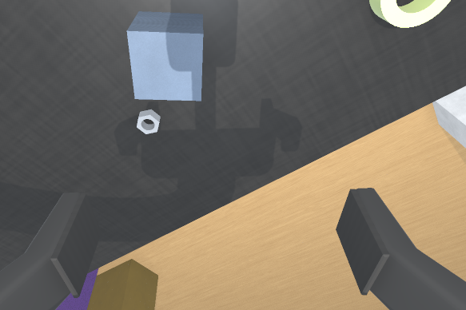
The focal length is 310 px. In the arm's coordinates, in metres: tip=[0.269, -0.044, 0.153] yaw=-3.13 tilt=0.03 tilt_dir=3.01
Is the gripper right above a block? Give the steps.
Block: pixel (166, 55)
Where the gripper would land: (207, 31)
Gap right in the image ≈ -0.028 m
Gap up in the image ≈ 0.000 m
Image right, in the arm's axes = (cos(yaw), sin(yaw)) = (cos(-3.13), sin(-3.13)) = (-1.000, -0.012)
Image up, in the arm's axes = (-sin(yaw), cos(yaw)) = (0.012, -1.000)
Move = gap right * image right + gap up * image up = -0.028 * (-1.000, -0.012) + 0.000 * (0.012, -1.000) = (0.028, 0.000) m
New position = tip + move = (0.269, -0.044) + (0.028, 0.000) = (0.297, -0.044) m
Distance to move = sqrt(0.028^2 + 0.000^2) = 0.028 m
Lined up (within 0.02 m)? 0.028 >= 0.02, so no
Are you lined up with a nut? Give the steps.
Nut: pixel (145, 126)
Where the gripper would land: (207, 31)
Gap right in the image ≈ -0.061 m
Gap up in the image ≈ -0.083 m
Image right, in the arm's axes = (cos(yaw), sin(yaw)) = (cos(-3.13), sin(-3.13)) = (-1.000, -0.012)
Image up, in the arm's axes = (-sin(yaw), cos(yaw)) = (0.012, -1.000)
Move = gap right * image right + gap up * image up = -0.061 * (-1.000, -0.012) + (-0.083) * (0.012, -1.000) = (0.060, 0.084) m
New position = tip + move = (0.269, -0.044) + (0.060, 0.084) = (0.329, 0.040) m
Distance to move = sqrt(0.060^2 + 0.084^2) = 0.103 m
Lined up (within 0.02 m)? 0.103 >= 0.02, so no
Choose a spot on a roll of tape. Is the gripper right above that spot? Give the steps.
Roll of tape: pixel (425, 1)
Where the gripper would land: (207, 31)
Gap right in the image ≈ 0.158 m
Gap up in the image ≈ 0.020 m
Image right, in the arm's axes = (cos(yaw), sin(yaw)) = (cos(-3.13), sin(-3.13)) = (-1.000, -0.012)
Image up, in the arm's axes = (-sin(yaw), cos(yaw)) = (0.012, -1.000)
Move = gap right * image right + gap up * image up = 0.158 * (-1.000, -0.012) + 0.020 * (0.012, -1.000) = (-0.158, -0.022) m
New position = tip + move = (0.269, -0.044) + (-0.158, -0.022) = (0.111, -0.066) m
Distance to move = sqrt((-0.158)^2 + (-0.022)^2) = 0.160 m
Lined up (within 0.02 m)? 0.160 >= 0.02, so no
